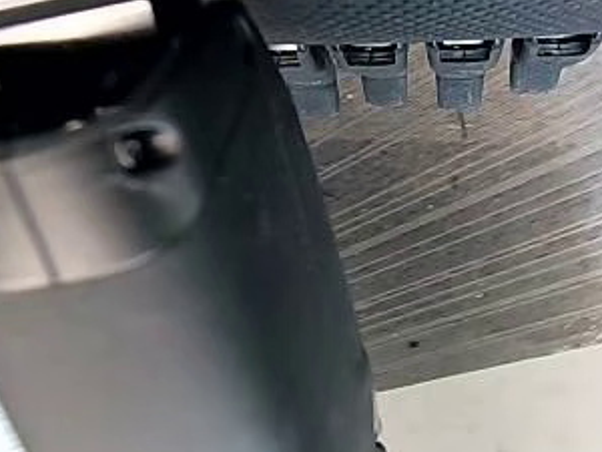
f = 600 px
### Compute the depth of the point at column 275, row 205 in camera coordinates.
0.064 meters.

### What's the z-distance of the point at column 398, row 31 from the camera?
0.087 meters.

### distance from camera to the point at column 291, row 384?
0.066 meters.

